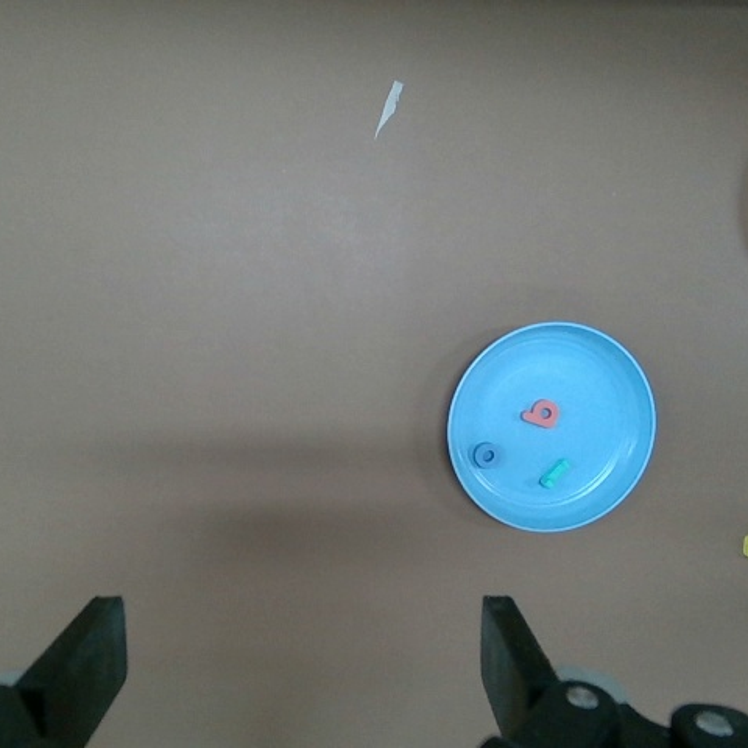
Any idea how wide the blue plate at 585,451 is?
19.9 cm
